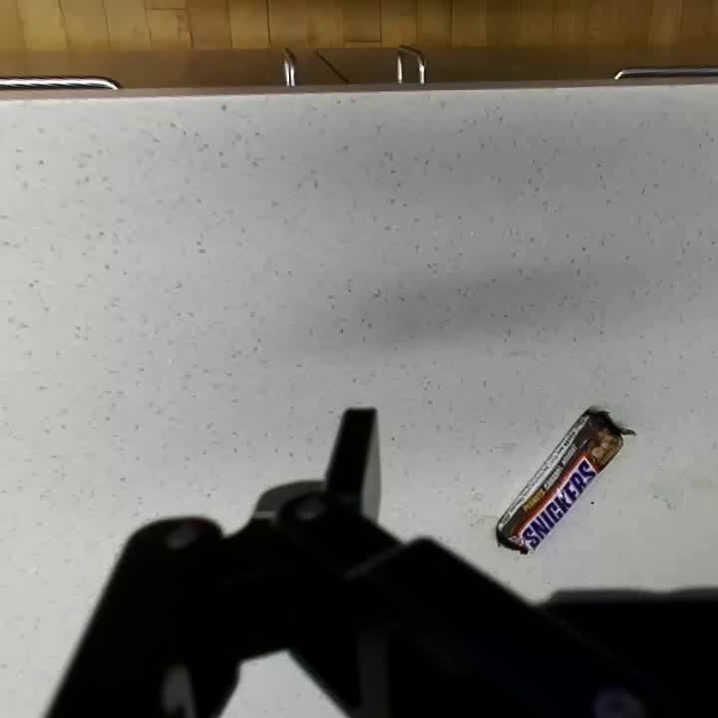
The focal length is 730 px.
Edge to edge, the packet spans 33 mm.
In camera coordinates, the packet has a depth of 496 mm.
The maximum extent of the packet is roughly 120 mm.
